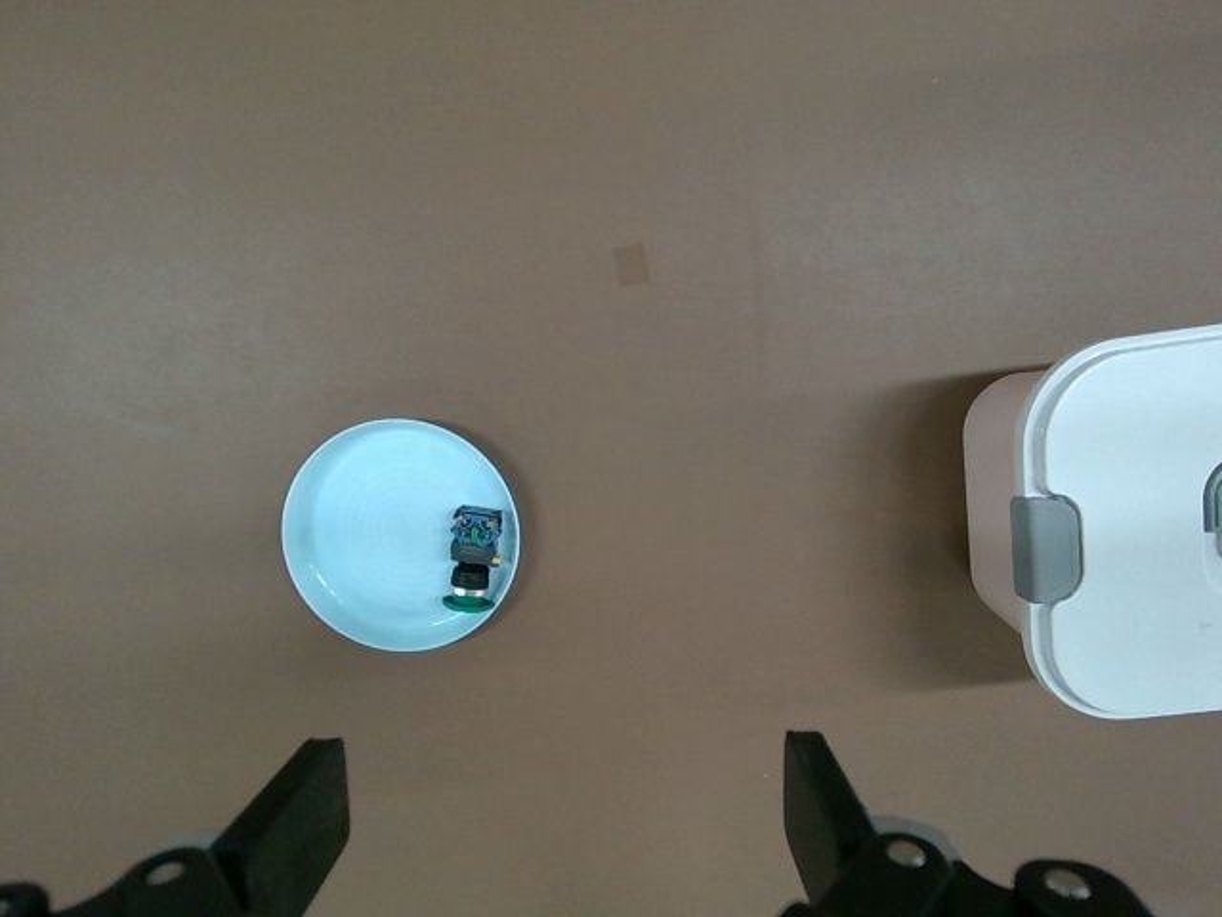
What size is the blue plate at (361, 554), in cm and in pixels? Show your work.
Real size ≈ 18.5 cm
Edge pixels: (281, 535), (520, 535)
Size in the image = 520 − 281 = 239 px
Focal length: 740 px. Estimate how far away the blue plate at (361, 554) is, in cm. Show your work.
Distance = focal length × real size ÷ size in the image = 740 × 18.5 ÷ 239 = 57.3 cm
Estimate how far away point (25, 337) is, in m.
0.57
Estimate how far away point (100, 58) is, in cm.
54.4
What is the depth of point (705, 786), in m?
0.62
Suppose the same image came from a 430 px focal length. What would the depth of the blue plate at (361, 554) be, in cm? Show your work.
Distance = focal length × real size ÷ size in the image = 430 × 18.5 ÷ 239 = 33.3 cm
